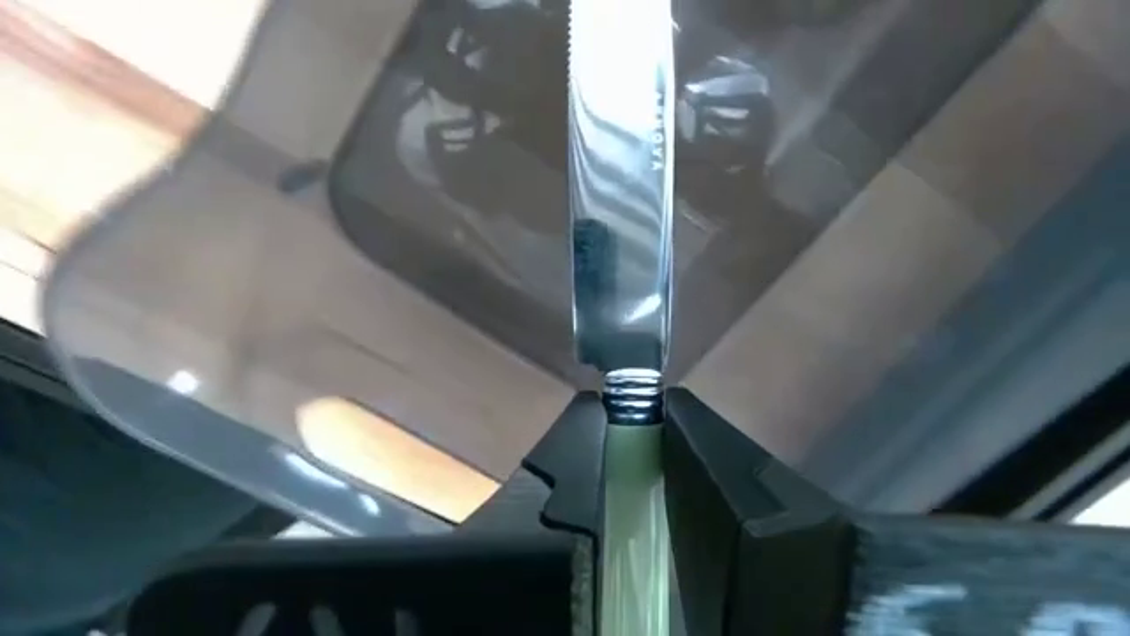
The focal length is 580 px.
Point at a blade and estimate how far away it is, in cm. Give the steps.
Position in the image: (622, 46)
Edge pixels: (571, 186), (671, 186)
Size in the image = 671 - 571 = 100 px
Actual size ~ 1.7 cm
Distance from the camera = focal length * actual size / size in the image = 580 * 1.7 / 100 = 9.9 cm
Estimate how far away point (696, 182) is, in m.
0.156
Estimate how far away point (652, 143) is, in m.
0.095
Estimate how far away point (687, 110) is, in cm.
14.7
